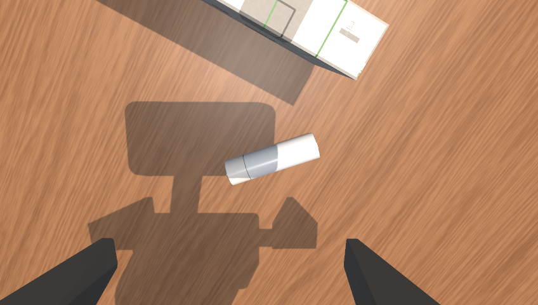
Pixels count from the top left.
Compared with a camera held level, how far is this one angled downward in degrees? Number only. 71
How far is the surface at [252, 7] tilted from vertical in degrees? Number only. 90
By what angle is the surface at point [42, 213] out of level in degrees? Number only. 0
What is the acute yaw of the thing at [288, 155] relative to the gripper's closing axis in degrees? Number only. 19
